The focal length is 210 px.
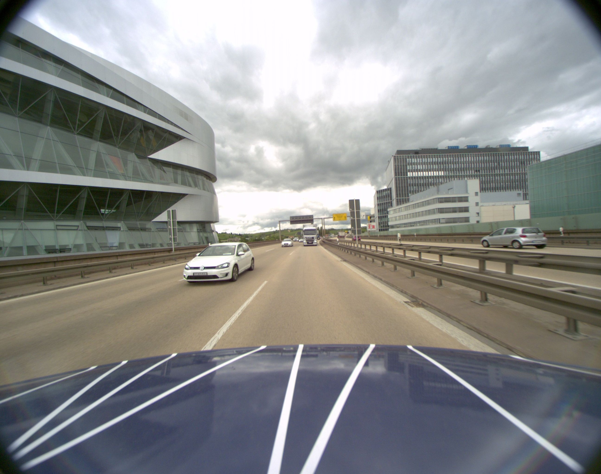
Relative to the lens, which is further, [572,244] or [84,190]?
[84,190]

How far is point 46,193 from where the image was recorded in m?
29.7

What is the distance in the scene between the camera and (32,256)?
2871cm

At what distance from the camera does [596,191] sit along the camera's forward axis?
115 feet

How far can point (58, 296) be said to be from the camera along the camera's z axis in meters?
7.02

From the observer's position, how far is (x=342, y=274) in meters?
9.00

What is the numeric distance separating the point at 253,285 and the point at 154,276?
616 cm

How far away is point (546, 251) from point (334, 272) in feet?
43.8

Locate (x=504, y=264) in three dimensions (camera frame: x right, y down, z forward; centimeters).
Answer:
(461, 57, 480)

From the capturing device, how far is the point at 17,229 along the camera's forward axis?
28.0 meters

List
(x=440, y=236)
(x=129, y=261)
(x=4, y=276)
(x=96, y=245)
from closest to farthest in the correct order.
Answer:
1. (x=4, y=276)
2. (x=129, y=261)
3. (x=440, y=236)
4. (x=96, y=245)

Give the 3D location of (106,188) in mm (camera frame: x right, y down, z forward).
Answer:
(-33216, -8684, 35982)

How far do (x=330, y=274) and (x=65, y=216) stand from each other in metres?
44.4

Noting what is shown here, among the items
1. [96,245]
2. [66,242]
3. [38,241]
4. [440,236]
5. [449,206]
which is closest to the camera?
[440,236]

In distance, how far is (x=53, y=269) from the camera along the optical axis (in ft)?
29.7

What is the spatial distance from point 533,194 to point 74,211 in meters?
84.7

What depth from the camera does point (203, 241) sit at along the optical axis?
5720cm

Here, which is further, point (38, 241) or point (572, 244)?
point (38, 241)

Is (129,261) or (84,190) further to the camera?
(84,190)

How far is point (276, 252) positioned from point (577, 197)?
54.2 metres

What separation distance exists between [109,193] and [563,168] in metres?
82.0

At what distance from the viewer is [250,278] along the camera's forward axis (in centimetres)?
891

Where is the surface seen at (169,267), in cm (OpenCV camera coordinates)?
(-855, 183, 1364)
